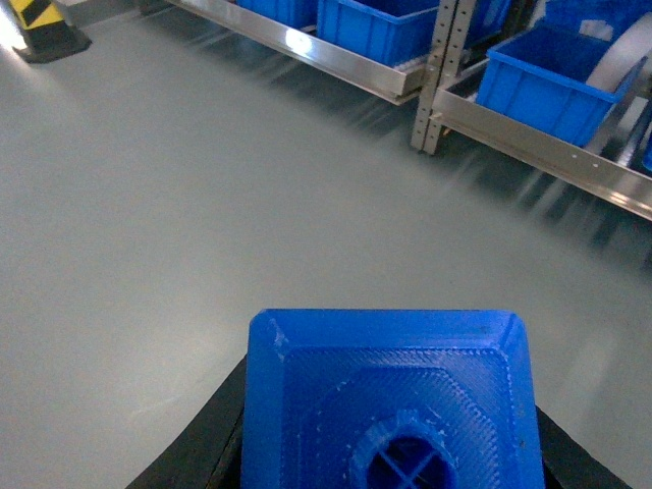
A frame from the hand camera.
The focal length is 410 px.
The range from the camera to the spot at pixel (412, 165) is 163.1 centimeters.
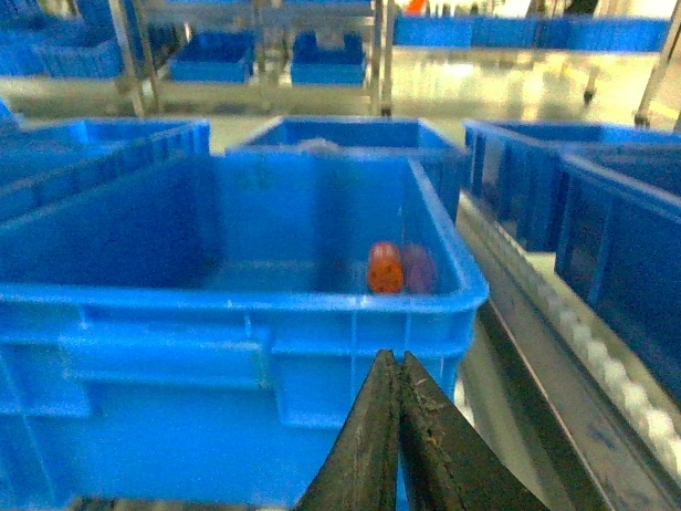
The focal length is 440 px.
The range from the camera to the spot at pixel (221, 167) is 61.7 centimeters.
